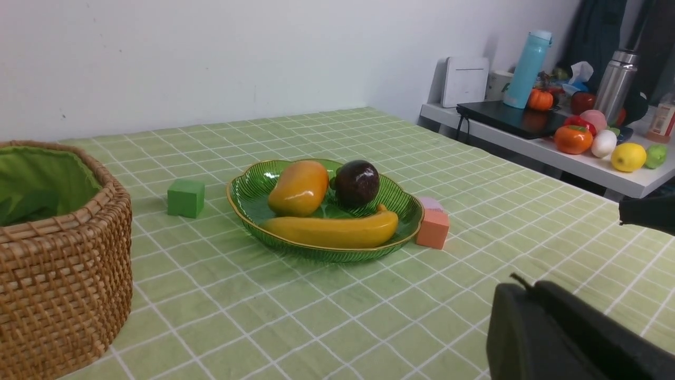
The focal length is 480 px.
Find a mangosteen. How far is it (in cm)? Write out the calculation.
Position in the image: (355, 183)
Endpoints: (335, 194), (377, 173)
Size in pixels = √((377 − 335)² + (194 − 173)²) = 47 px
Physical size ≈ 6.3 cm
Distance from the camera = focal length × physical size / size in pixels = 480 × 6.3 / 47 = 64.3 cm
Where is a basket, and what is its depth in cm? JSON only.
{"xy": [64, 251], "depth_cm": 31.9}
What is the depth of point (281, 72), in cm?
97.7
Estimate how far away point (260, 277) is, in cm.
51.8
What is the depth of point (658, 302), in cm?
60.5
